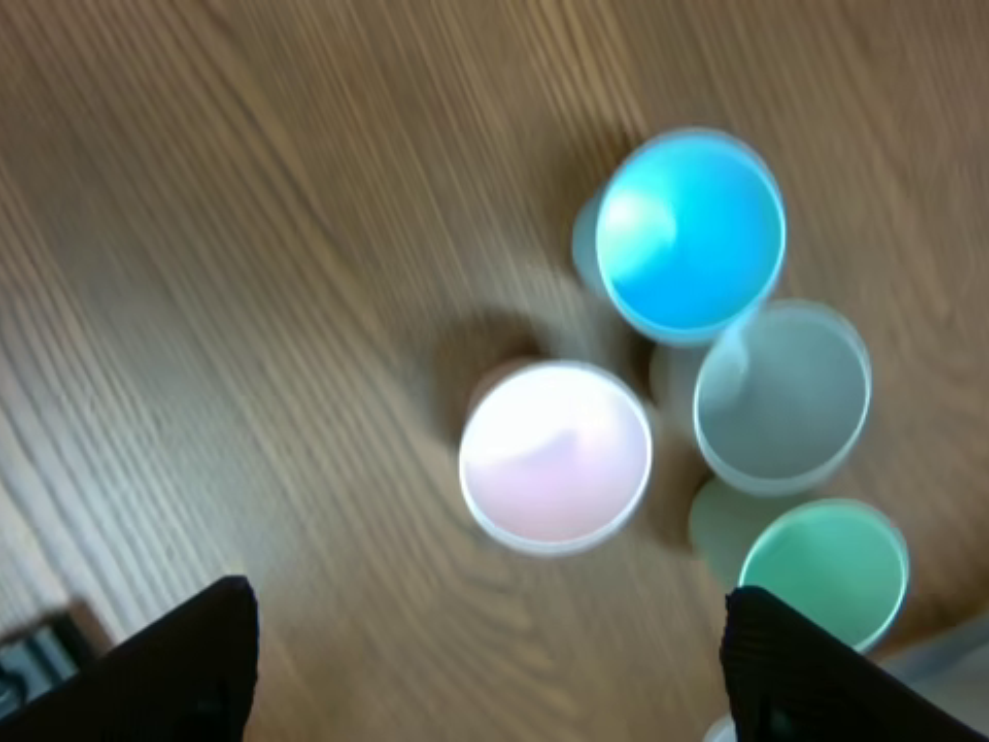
As viewed by the camera, the pale blue cup at (680, 229) sits, relative to the gripper fingers, on the right.
The way the green cup at (816, 549) must go, vertically in the frame, to land at the pale blue cup at (680, 229) is up.
The correct sideways move for the gripper to line up with the green cup at (816, 549) is to the right.
